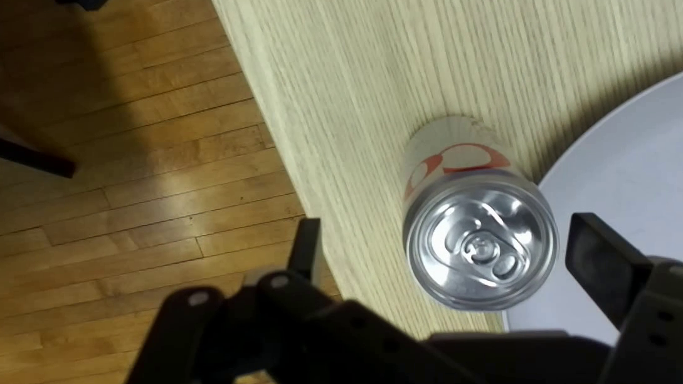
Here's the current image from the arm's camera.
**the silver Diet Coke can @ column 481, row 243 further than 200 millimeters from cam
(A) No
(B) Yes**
(A) No

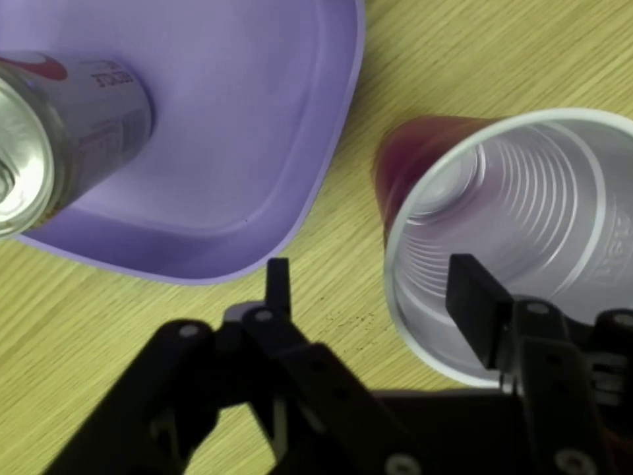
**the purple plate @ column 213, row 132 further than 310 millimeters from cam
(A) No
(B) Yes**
(A) No

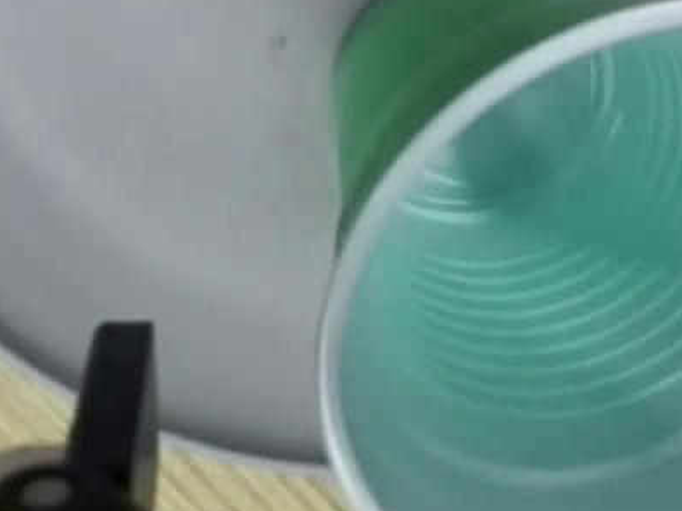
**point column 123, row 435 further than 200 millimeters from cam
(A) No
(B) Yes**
(A) No

